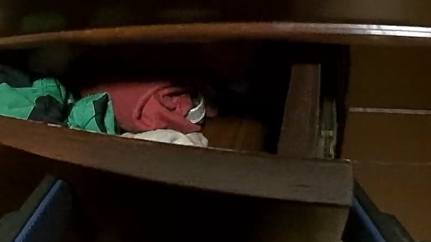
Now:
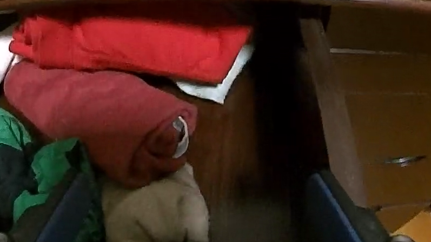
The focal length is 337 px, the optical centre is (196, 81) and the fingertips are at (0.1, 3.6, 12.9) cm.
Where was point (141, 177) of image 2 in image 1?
[150, 120]
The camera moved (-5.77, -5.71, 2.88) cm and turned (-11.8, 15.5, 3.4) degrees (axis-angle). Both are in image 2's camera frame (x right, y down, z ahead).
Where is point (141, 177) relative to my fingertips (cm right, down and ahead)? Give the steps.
In image 1: (150, 120)
Lens distortion: small
Corrected for the turn = (150, 120) rotated by (11.8, -15.5, -3.4) degrees = (52, 56)
Disparity in y = 56 - 177 = -121 px
Pixels from centre = 56 - 81 = -25 px
Depth = (focal length * move down - pixels from centre * move ahead) / disparity = (337 * (-5.71) - (-25) * 2.88) / (-121) = (-1924.27 - (-72)) / (-121) = -1852.27 / (-121) = 15.3 cm
Right of the camera ≈ -2.6 cm
Down from the camera ≈ 4.6 cm
From the fingertips = (right, down, depth) - fingertips = (-2.6, 4.6, 15.3) - (0.1, 3.6, 12.9) = (-2.7, 1.0, 2.4) cm
Would the fingertips close on that exact spot? no
